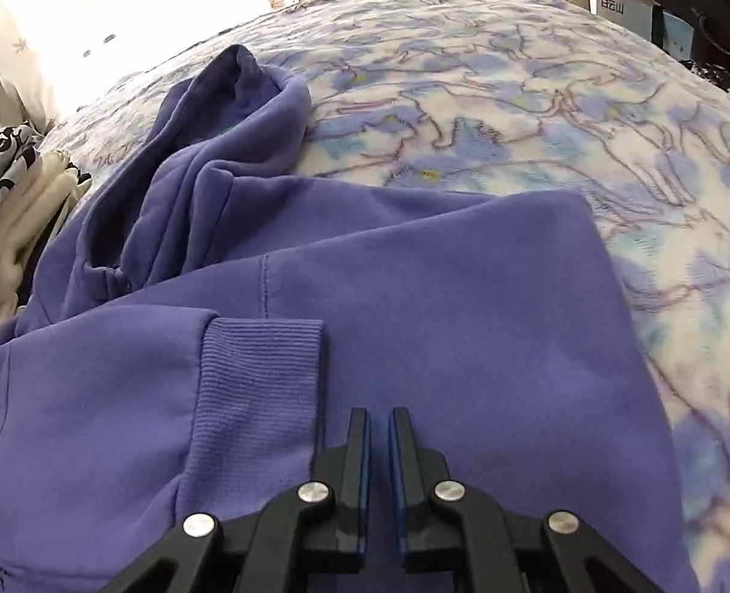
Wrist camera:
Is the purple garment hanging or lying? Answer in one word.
Lying
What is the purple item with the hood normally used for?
Wearing to keep warm
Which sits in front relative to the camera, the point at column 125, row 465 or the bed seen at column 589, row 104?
the point at column 125, row 465
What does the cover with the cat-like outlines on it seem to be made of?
Soft, fleecy fabric
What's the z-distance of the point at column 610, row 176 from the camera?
0.185 m
